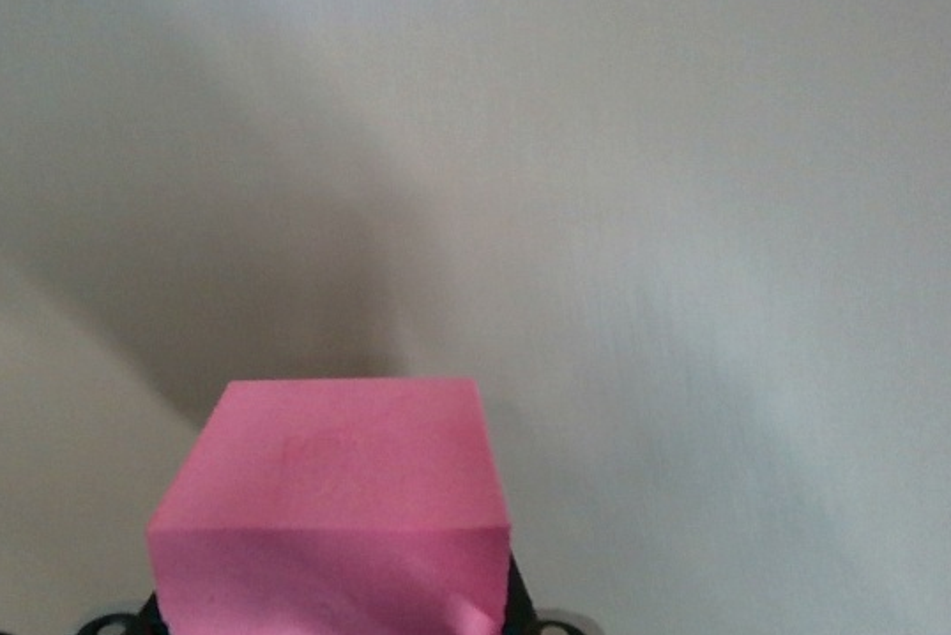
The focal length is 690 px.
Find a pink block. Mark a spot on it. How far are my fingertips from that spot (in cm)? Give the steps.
Where the fingertips would meet: pixel (351, 590), depth ≈ 16.4 cm
Pink block: pixel (331, 526), depth ≈ 11.0 cm
Forward = object depth − fingertip depth = 11.0 − 16.4 = -5.4 cm
Right of the fingertips ≈ 0.0 cm
Down from the fingertips ≈ -3.1 cm
Straight-line distance = √(forward² + right² + down²) = √((-5.4)² + 0.0² + (-3.1)²) = 6.2 cm
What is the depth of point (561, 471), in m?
0.221
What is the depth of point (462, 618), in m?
0.114
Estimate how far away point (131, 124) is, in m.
0.191
